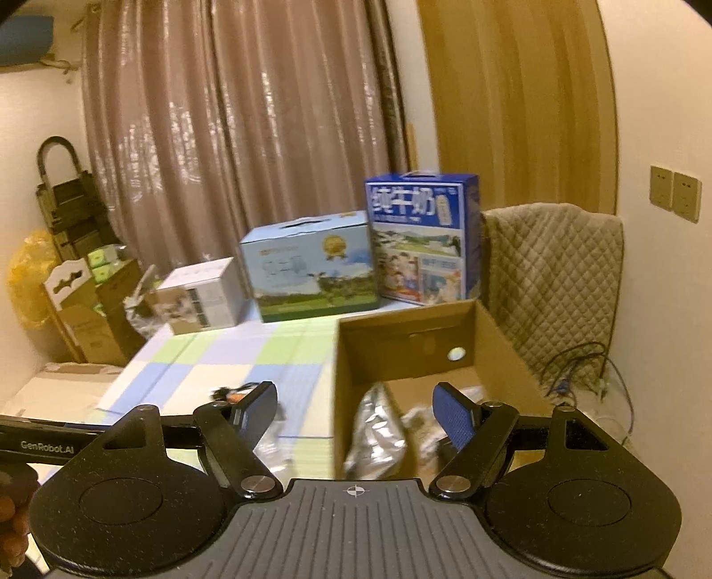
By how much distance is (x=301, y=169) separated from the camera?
1.494 m

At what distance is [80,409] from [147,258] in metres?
1.085

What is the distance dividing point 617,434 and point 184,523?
94.3 centimetres

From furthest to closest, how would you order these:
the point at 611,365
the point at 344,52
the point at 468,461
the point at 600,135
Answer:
the point at 344,52 > the point at 611,365 > the point at 600,135 > the point at 468,461

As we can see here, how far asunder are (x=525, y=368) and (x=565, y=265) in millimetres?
512

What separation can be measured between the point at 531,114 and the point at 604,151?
230 mm

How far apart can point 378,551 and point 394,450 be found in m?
0.341

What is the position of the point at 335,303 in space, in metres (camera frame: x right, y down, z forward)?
(-0.042, -0.012, 0.733)

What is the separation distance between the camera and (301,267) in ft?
2.265

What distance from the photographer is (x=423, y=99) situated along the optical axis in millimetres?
678

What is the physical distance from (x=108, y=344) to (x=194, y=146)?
104.6 cm

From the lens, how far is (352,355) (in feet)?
1.659

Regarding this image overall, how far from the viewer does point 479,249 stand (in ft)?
2.135

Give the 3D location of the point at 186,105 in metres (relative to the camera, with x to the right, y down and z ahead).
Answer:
(-0.852, -1.027, 1.299)

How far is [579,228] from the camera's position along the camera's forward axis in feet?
2.127

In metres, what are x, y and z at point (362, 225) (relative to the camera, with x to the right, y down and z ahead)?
(0.016, -0.165, 0.647)

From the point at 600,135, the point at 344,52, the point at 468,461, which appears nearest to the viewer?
the point at 468,461

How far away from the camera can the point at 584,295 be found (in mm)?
703

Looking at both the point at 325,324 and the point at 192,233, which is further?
the point at 192,233

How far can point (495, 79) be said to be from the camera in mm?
554

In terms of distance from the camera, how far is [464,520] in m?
0.047

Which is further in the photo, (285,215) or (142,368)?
(285,215)
